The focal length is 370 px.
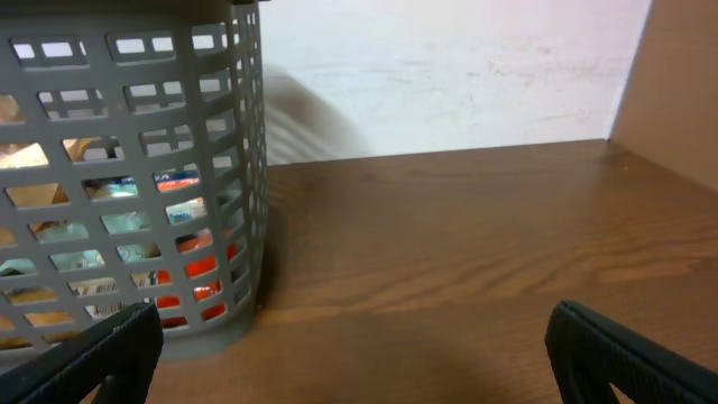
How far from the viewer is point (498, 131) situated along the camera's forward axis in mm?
648

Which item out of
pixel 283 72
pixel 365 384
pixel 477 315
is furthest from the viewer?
pixel 283 72

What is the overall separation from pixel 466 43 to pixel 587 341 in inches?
22.65

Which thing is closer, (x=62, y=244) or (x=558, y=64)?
(x=62, y=244)

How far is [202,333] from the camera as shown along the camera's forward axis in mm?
278

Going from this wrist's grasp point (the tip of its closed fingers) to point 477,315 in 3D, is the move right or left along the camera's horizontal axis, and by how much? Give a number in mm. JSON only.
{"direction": "right", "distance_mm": 108}

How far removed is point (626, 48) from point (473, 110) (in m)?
0.267

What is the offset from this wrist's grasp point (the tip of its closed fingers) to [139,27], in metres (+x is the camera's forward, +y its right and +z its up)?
(0.062, -0.094, 0.110)

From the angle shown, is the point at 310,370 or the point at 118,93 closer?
the point at 118,93

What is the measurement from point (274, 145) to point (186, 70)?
1.450 ft

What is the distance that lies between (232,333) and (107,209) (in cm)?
15.0

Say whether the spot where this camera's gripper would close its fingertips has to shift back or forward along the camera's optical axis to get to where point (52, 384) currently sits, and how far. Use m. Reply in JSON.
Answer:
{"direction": "back", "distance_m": 0.036}

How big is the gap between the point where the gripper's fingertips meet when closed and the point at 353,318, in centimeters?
24.0

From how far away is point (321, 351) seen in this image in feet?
0.968

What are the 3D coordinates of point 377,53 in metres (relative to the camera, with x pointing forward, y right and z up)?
(0.557, 0.034, 0.225)

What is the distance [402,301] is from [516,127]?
1.480ft

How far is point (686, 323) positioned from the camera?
0.305 meters

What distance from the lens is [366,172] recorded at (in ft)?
1.930

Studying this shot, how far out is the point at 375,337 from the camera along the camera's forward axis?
0.305 m

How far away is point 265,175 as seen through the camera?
372 mm

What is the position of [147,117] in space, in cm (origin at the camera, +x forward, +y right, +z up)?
(17.6, -10.1, 4.0)

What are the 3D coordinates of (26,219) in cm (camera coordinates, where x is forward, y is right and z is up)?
(19.2, -17.5, -1.0)

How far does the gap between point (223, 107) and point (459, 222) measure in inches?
12.91

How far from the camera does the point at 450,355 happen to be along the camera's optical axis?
288mm

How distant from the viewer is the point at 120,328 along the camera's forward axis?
77 millimetres

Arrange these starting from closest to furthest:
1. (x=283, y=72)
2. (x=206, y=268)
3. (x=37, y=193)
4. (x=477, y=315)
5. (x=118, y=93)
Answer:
1. (x=118, y=93)
2. (x=37, y=193)
3. (x=206, y=268)
4. (x=477, y=315)
5. (x=283, y=72)
